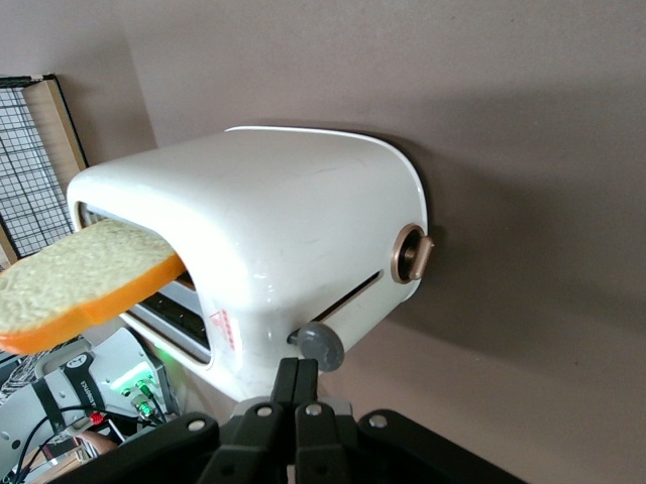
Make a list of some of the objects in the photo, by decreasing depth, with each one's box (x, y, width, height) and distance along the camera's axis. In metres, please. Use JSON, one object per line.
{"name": "black wire mesh panel", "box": [0, 87, 73, 171], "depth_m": 0.731}
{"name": "bread slice", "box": [0, 220, 185, 134], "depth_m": 0.216}
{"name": "white toaster", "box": [68, 127, 364, 273], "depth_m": 0.181}

